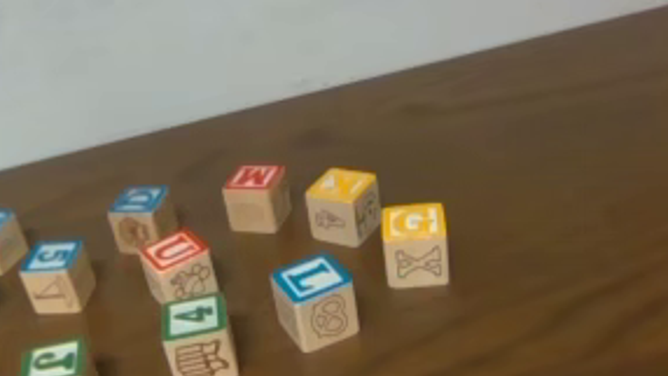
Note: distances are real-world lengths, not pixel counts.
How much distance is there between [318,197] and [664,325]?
0.171 meters

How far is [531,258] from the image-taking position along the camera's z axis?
0.400m

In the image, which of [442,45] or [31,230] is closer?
[31,230]

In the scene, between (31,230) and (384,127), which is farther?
(384,127)

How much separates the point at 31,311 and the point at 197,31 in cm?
25.5

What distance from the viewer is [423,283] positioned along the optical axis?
392 mm

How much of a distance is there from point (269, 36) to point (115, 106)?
0.130 m

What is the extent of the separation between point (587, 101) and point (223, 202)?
24.5cm

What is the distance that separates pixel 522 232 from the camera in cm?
42.1

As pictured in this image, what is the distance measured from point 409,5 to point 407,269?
0.273m

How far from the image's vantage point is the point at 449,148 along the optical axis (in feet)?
1.675

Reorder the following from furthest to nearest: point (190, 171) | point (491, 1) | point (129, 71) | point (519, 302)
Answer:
point (491, 1) → point (129, 71) → point (190, 171) → point (519, 302)

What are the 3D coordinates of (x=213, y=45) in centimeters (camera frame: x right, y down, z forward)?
(-9.2, -10.8, 57.7)

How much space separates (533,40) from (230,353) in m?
0.404

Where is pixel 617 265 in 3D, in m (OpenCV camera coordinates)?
(0.131, 0.038, 0.389)

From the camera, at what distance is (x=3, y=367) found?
37.0cm

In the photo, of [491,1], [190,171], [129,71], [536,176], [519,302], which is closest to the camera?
[519,302]

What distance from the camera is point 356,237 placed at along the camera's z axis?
417 millimetres

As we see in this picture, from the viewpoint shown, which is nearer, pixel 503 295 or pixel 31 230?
pixel 503 295

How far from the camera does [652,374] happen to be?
0.326 meters

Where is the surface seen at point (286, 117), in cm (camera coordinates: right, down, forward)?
(-3.8, -5.3, 58.4)

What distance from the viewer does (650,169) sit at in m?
0.457

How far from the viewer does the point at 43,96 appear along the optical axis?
563mm
